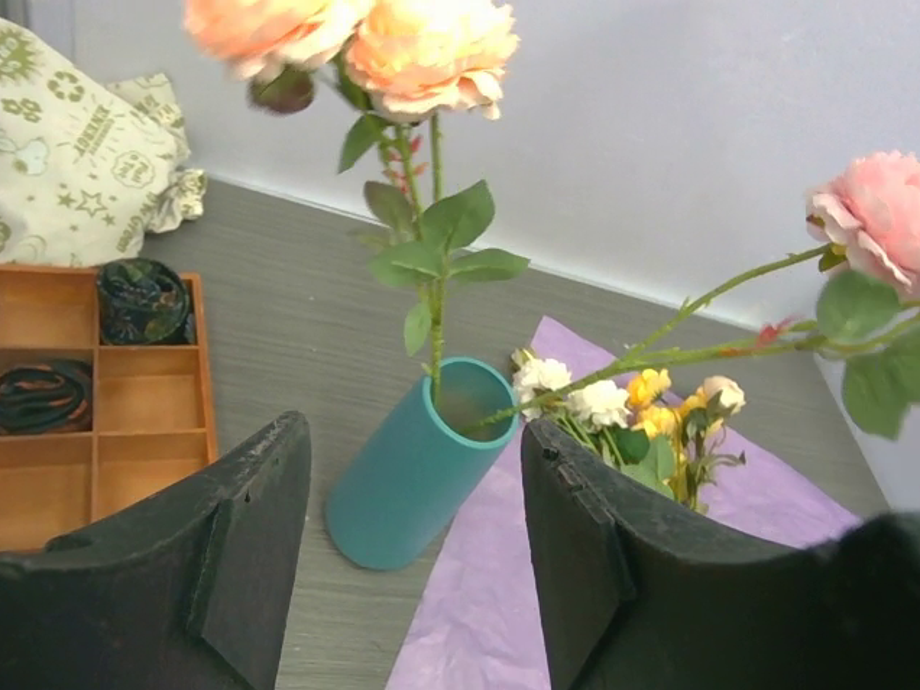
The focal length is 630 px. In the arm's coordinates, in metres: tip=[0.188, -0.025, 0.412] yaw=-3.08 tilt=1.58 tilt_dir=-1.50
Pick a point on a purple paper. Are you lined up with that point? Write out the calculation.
Purple paper: at (472, 651)
Where the gripper would land, going straight down: below the image
Error right in the image ≈ 0.199 m
Error up in the image ≈ 0.067 m
Image right, in the arm's axes = (cos(yaw), sin(yaw)) = (cos(-3.08), sin(-3.08)) = (-0.998, -0.062)
Image up, in the arm's axes = (-sin(yaw), cos(yaw)) = (0.062, -0.998)
Move = error right · image right + error up · image up = 0.199 · (-0.998, -0.062) + 0.067 · (0.062, -0.998) = (-0.194, -0.079) m
New position = tip + move = (0.188, -0.025) + (-0.194, -0.079) = (-0.006, -0.104) m
Distance to move = √((-0.194)² + (-0.079)²) = 0.209 m
Lined up (within 0.02 m)? 0.209 ≥ 0.02, so no
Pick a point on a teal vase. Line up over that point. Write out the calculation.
Teal vase: at (412, 476)
Where the gripper would land, going straight down: below the image
Error right in the image ≈ 0.087 m
Error up in the image ≈ 0.131 m
Image right, in the arm's axes = (cos(yaw), sin(yaw)) = (cos(-3.08), sin(-3.08)) = (-0.998, -0.062)
Image up, in the arm's axes = (-sin(yaw), cos(yaw)) = (0.062, -0.998)
Move = error right · image right + error up · image up = 0.087 · (-0.998, -0.062) + 0.131 · (0.062, -0.998) = (-0.079, -0.136) m
New position = tip + move = (0.188, -0.025) + (-0.079, -0.136) = (0.109, -0.161) m
Distance to move = √((-0.079)² + (-0.136)²) = 0.157 m
Lined up before the move (within 0.02 m)? 0.157 ≥ 0.02, so no
